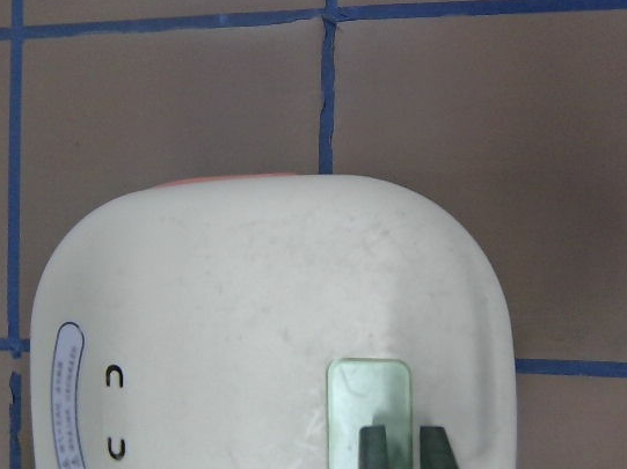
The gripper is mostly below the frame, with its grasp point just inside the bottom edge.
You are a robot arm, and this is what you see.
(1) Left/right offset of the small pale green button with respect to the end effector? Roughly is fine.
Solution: The left-right offset of the small pale green button with respect to the end effector is 1 centimeter left.
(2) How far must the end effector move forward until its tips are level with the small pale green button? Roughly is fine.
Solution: In the pointing direction, the distance still to close between the jaws and the small pale green button is 2 centimeters.
